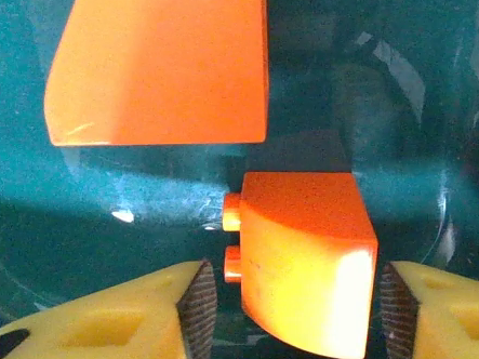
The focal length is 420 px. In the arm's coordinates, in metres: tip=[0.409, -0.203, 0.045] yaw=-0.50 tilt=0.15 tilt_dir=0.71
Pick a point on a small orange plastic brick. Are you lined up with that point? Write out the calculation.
Small orange plastic brick: pixel (303, 267)
Going straight down, the gripper lands at: (298, 281)
Offset right in the picture ~ 0.000 m
Offset up in the picture ~ 0.006 m
Picture right, in the arm's axes = (cos(yaw), sin(yaw)) = (cos(-0.50), sin(-0.50)) = (0.878, -0.479)
Picture up, in the arm's axes = (-sin(yaw), cos(yaw)) = (0.479, 0.878)
Move = offset right * picture right + offset up * picture up = 0.000 * (0.878, -0.479) + 0.006 * (0.479, 0.878) = (0.003, 0.005) m
New position = tip + move = (0.409, -0.203) + (0.003, 0.005) = (0.412, -0.198) m
Distance to move = sqrt(0.003**2 + 0.005**2) = 0.006 m
Lined up (within 0.02 m)? 0.006 < 0.02, so yes
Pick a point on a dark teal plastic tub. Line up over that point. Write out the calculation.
Dark teal plastic tub: pixel (7, 191)
Going straight down, the gripper lands at: (298, 281)
Offset right in the picture ~ -0.076 m
Offset up in the picture ~ 0.012 m
Picture right, in the arm's axes = (cos(yaw), sin(yaw)) = (cos(-0.50), sin(-0.50)) = (0.878, -0.479)
Picture up, in the arm's axes = (-sin(yaw), cos(yaw)) = (0.479, 0.878)
Move = offset right * picture right + offset up * picture up = -0.076 * (0.878, -0.479) + 0.012 * (0.479, 0.878) = (-0.061, 0.047) m
New position = tip + move = (0.409, -0.203) + (-0.061, 0.047) = (0.348, -0.156) m
Distance to move = sqrt((-0.061)**2 + 0.047**2) = 0.077 m
Lined up to begin with (within 0.02 m)? 0.077 >= 0.02, so no
